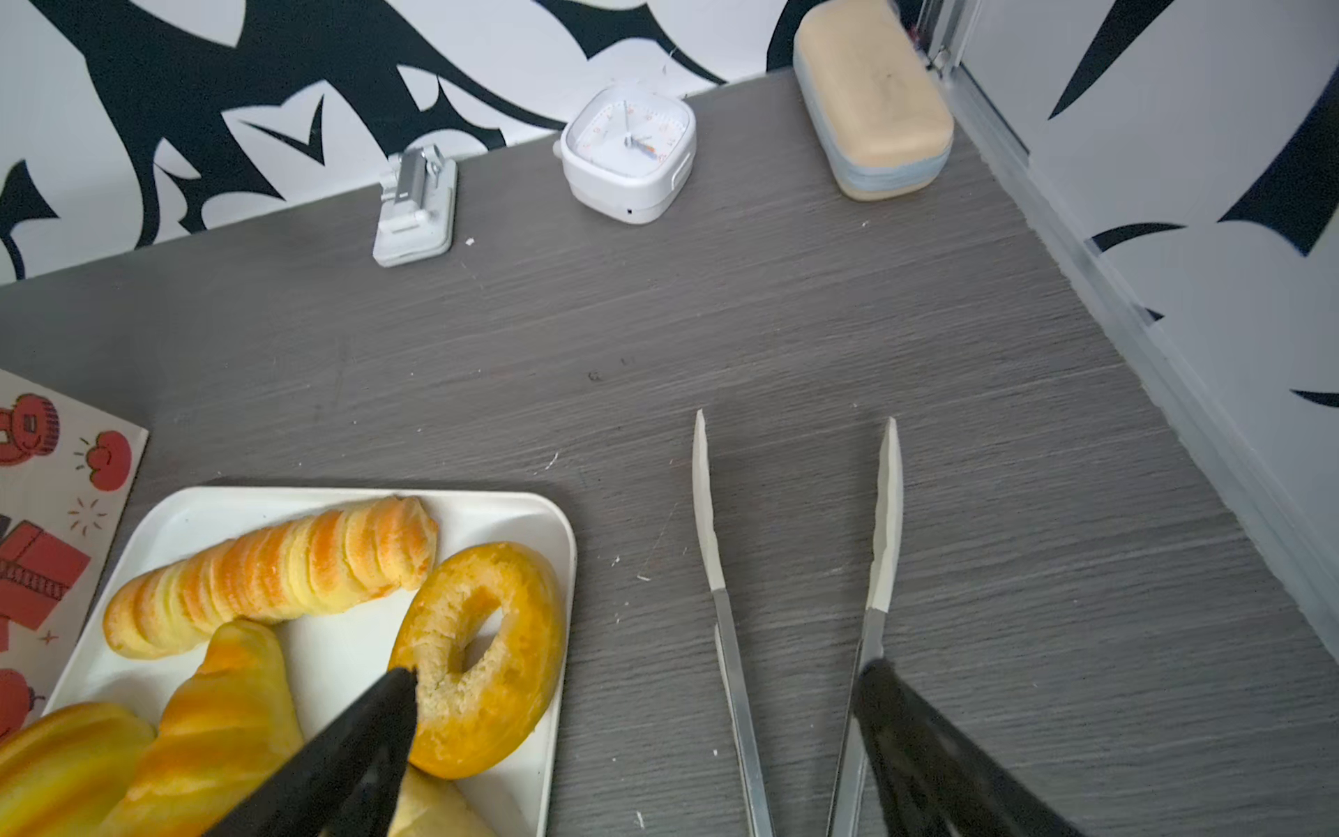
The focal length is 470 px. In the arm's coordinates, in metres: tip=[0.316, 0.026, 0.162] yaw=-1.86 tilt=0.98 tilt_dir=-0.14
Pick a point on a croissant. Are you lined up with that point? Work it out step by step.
Croissant: pixel (323, 562)
Going straight down, the gripper lands at: (705, 693)
Offset right in the picture ≈ -0.199 m
Offset up in the picture ≈ 0.061 m
Picture right, in the arm's axes = (cos(yaw), sin(yaw)) = (cos(-1.86), sin(-1.86)) = (-0.285, -0.958)
Picture up, in the arm's axes = (-sin(yaw), cos(yaw)) = (0.958, -0.285)
Move = offset right × picture right + offset up × picture up = -0.199 × (-0.285, -0.958) + 0.061 × (0.958, -0.285) = (0.115, 0.173) m
Goal = tip + move = (0.316, 0.026) + (0.115, 0.173) = (0.431, 0.199) m
Length of the move = √(0.115² + 0.173²) = 0.208 m
Lined up (within 0.02 m)? 0.208 ≥ 0.02, so no
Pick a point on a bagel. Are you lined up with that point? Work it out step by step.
Bagel: pixel (481, 704)
Going straight down, the gripper lands at: (705, 693)
Offset right in the picture ≈ -0.093 m
Offset up in the picture ≈ -0.003 m
Picture right, in the arm's axes = (cos(yaw), sin(yaw)) = (cos(-1.86), sin(-1.86)) = (-0.285, -0.958)
Picture up, in the arm's axes = (-sin(yaw), cos(yaw)) = (0.958, -0.285)
Move = offset right × picture right + offset up × picture up = -0.093 × (-0.285, -0.958) + (-0.003) × (0.958, -0.285) = (0.024, 0.090) m
Goal = tip + move = (0.316, 0.026) + (0.024, 0.090) = (0.340, 0.116) m
Length of the move = √(0.024² + 0.090²) = 0.093 m
Lined up (within 0.02 m)? 0.093 ≥ 0.02, so no
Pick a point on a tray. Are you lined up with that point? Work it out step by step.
Tray: pixel (337, 649)
Going straight down, the gripper lands at: (705, 693)
Offset right in the picture ≈ -0.205 m
Offset up in the picture ≈ 0.022 m
Picture right, in the arm's axes = (cos(yaw), sin(yaw)) = (cos(-1.86), sin(-1.86)) = (-0.285, -0.958)
Picture up, in the arm's axes = (-sin(yaw), cos(yaw)) = (0.958, -0.285)
Move = offset right × picture right + offset up × picture up = -0.205 × (-0.285, -0.958) + 0.022 × (0.958, -0.285) = (0.080, 0.190) m
Goal = tip + move = (0.316, 0.026) + (0.080, 0.190) = (0.396, 0.216) m
Length of the move = √(0.080² + 0.190²) = 0.206 m
Lined up (within 0.02 m)? 0.206 ≥ 0.02, so no
